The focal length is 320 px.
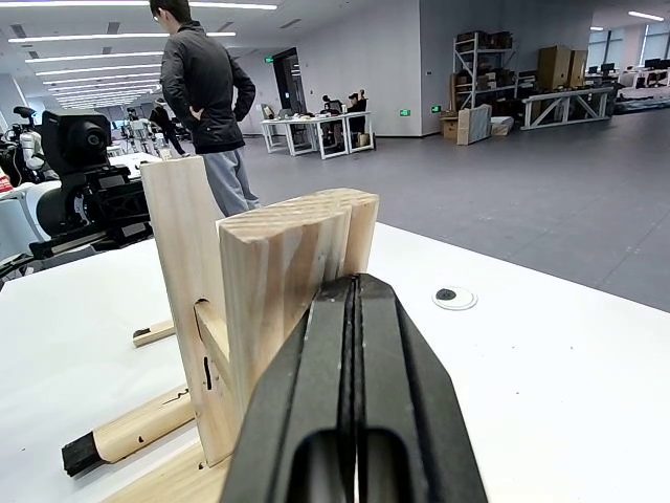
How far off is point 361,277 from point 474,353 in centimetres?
29.3

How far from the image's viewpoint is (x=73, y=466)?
0.863ft

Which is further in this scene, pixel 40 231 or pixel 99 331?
pixel 99 331

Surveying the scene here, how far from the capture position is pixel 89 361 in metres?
0.413

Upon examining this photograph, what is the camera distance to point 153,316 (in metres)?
0.493

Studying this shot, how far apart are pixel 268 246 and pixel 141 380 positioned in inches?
15.12

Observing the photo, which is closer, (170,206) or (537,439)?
(170,206)

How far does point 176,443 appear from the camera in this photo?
29.0 cm

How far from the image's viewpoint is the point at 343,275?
4.08 inches

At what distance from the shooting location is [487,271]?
0.483 meters

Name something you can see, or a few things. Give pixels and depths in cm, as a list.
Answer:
- round grommet (453, 300): 43.2 cm

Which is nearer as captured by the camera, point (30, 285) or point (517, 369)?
point (517, 369)

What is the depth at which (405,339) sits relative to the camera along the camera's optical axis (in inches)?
2.79

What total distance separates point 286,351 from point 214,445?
0.223 meters

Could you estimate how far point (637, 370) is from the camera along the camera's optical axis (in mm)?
297

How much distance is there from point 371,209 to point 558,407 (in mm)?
284

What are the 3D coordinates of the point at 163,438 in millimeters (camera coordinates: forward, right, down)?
(297, -171, 160)

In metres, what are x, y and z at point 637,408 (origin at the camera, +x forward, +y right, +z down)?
(0.264, 0.244, 0.119)
